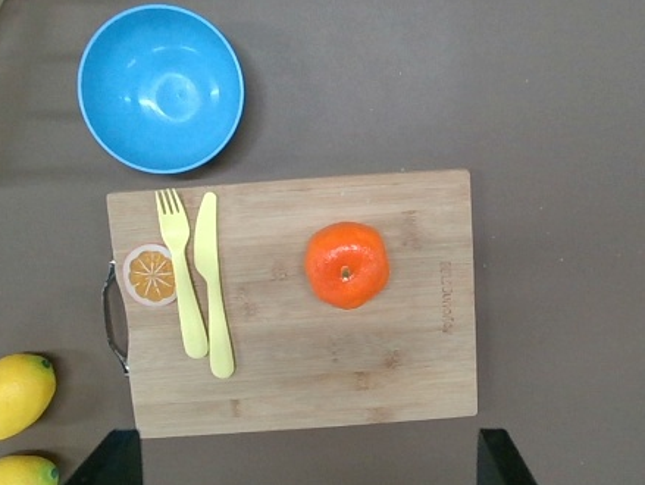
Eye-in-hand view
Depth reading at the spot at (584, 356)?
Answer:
55.0 cm
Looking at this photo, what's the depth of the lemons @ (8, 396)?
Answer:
51.6 cm
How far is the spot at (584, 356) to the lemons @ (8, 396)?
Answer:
53.6 cm
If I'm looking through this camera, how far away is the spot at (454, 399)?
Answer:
54.5 cm
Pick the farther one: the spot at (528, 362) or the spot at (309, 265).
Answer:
the spot at (528, 362)
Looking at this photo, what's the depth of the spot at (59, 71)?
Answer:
51.7 cm
